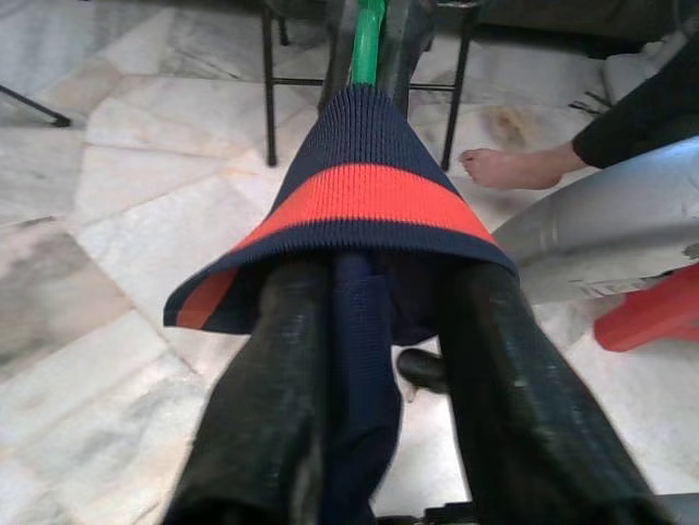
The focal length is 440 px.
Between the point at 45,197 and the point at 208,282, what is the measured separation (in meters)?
1.050

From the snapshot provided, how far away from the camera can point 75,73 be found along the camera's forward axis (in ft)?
3.558

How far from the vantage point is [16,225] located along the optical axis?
0.894 m

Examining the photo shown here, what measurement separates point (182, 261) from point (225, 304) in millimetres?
841

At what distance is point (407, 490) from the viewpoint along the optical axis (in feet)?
2.348

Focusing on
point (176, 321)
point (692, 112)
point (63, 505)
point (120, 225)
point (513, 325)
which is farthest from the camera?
point (120, 225)

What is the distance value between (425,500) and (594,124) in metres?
0.666

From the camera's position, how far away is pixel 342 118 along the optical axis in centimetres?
10.6

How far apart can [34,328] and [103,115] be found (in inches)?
20.77

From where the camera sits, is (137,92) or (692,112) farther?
(137,92)

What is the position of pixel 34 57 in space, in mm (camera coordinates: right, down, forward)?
(-799, -527, 1099)

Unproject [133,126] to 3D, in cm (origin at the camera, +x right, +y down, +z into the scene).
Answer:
(-50.9, -32.7, 102.4)

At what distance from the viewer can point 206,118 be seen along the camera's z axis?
1051 millimetres

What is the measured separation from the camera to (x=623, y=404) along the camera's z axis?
2.720ft

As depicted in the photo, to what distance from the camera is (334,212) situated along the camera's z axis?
0.256ft

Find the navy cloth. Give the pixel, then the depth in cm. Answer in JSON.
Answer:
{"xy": [367, 186], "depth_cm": 8.4}

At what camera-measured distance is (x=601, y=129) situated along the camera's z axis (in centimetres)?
66.8

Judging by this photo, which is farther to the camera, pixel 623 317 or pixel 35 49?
pixel 35 49
